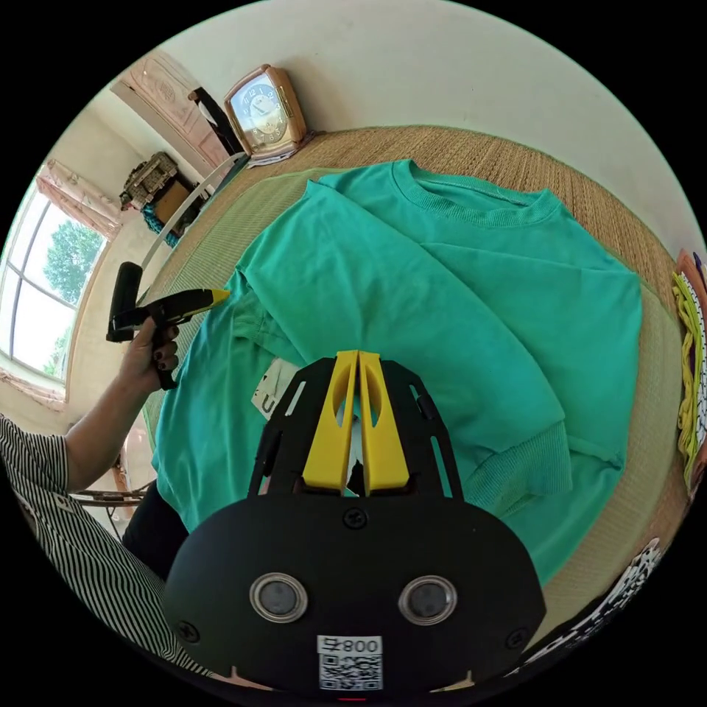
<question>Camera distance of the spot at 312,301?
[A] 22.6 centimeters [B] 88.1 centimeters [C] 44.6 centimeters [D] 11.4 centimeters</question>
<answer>A</answer>
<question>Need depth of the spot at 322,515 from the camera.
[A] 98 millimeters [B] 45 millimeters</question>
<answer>B</answer>
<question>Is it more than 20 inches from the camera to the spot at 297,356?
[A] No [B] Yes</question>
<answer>A</answer>
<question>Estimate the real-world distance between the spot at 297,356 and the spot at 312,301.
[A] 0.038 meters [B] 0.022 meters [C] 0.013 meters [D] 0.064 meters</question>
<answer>D</answer>
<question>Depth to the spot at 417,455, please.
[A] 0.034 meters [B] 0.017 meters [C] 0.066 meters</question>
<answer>C</answer>
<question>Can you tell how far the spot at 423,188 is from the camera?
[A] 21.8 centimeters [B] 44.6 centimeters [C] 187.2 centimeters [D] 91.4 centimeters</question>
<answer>A</answer>
